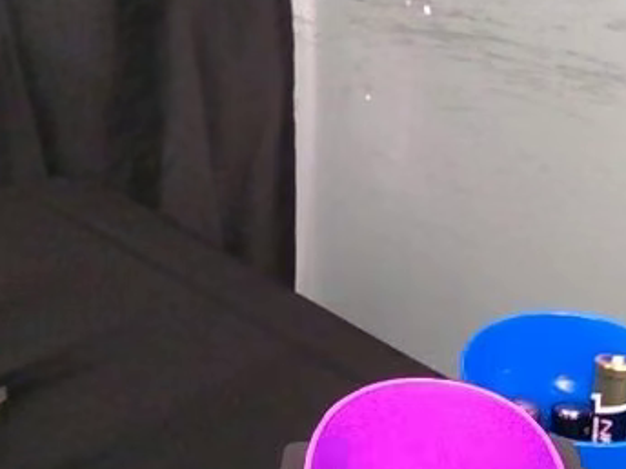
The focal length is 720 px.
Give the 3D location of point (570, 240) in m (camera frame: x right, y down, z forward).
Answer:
(0.264, 0.007, 0.716)

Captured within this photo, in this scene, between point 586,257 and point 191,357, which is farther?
point 586,257

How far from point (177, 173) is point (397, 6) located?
0.342 m

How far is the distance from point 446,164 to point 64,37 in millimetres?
437

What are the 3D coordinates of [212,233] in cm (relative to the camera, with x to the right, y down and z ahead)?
(-13.1, -0.1, 95.6)

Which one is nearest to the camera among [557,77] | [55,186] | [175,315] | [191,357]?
[191,357]

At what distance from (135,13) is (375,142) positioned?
0.313 m

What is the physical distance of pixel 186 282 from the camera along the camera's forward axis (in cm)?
61.3

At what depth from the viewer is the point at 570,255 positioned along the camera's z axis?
0.722m

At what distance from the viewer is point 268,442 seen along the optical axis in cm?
43.6

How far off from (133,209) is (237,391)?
328mm

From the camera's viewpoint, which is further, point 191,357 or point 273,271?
point 273,271

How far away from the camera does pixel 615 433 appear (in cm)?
20.3

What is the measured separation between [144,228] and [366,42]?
343 millimetres

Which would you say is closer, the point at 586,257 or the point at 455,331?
the point at 586,257

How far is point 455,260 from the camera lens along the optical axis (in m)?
0.847

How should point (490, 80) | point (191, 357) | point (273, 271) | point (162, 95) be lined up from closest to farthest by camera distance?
point (191, 357), point (490, 80), point (162, 95), point (273, 271)

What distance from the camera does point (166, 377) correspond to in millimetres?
497

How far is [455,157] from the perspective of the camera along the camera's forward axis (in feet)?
2.612

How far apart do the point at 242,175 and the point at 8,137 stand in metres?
0.276

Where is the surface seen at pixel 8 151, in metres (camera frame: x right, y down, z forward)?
(-0.327, -0.089, 0.801)

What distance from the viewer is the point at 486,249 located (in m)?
0.806

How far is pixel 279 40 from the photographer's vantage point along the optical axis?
0.873 meters
